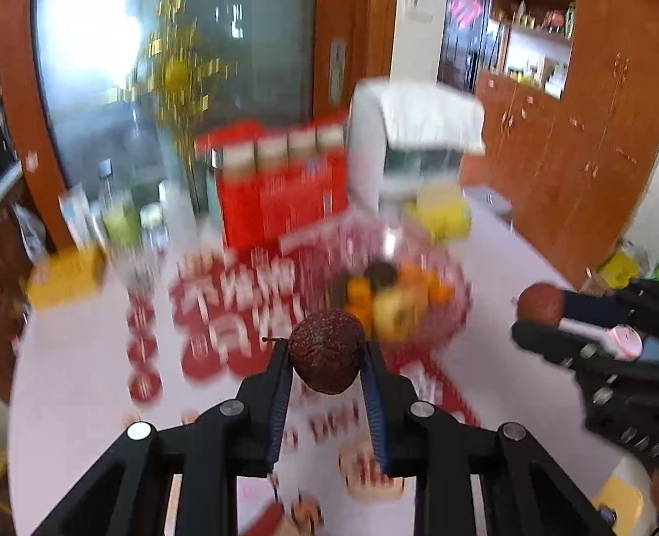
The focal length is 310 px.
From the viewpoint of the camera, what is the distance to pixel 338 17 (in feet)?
1.62

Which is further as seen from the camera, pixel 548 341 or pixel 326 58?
pixel 326 58

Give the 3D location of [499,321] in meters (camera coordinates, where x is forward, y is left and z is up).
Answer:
(0.474, -0.296, -0.092)

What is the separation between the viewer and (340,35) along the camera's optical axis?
52.7 cm

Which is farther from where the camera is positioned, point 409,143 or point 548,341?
point 409,143

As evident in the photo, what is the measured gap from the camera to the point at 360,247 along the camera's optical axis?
0.54m

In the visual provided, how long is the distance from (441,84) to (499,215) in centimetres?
201.1

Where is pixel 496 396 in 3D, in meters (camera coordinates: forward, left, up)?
(0.372, -0.243, -0.183)

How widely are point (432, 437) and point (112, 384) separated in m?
0.46

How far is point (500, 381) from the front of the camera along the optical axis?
1.280 feet

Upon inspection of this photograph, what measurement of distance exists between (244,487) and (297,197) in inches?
18.83

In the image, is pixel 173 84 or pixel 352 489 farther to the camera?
pixel 173 84

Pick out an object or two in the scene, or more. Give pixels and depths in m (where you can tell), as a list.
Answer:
- white appliance (416, 143): 0.525 m
- dark red lychee (325, 351): 0.100 m
- pink glass fruit bowl (456, 307)
- table (72, 384): 0.330 m
- yellow box (68, 274): 0.437 m
- red box (281, 188): 0.529 m

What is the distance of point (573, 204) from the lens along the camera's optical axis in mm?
1417

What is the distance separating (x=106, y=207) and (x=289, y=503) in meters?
0.57

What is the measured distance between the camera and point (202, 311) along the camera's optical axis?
462 millimetres

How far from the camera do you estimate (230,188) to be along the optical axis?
479mm

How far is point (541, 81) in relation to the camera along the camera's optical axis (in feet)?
4.47
